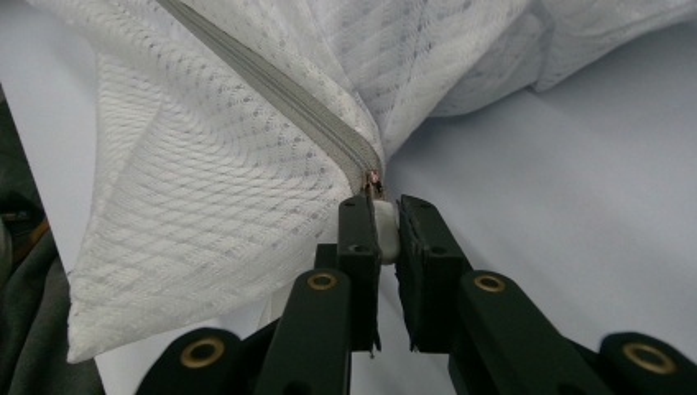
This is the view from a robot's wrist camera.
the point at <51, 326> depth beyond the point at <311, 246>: 112 millimetres
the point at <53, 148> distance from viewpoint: 191 millimetres
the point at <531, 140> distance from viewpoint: 157 millimetres
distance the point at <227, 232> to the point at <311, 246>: 31 millimetres
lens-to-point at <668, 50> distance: 168 millimetres
